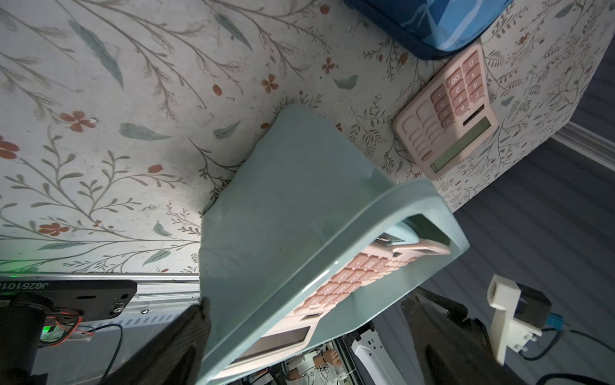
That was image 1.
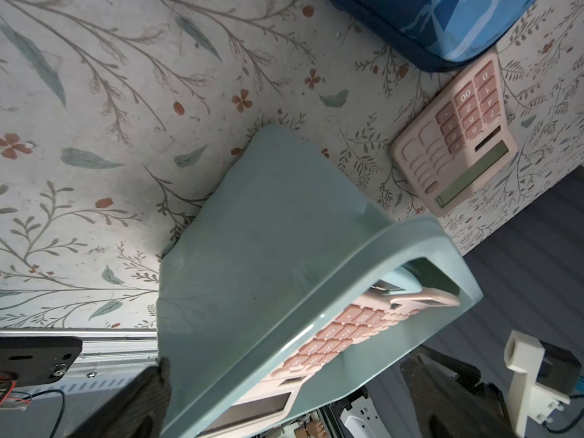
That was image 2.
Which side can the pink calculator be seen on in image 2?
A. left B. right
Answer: B.
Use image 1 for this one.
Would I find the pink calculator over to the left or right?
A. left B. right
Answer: B.
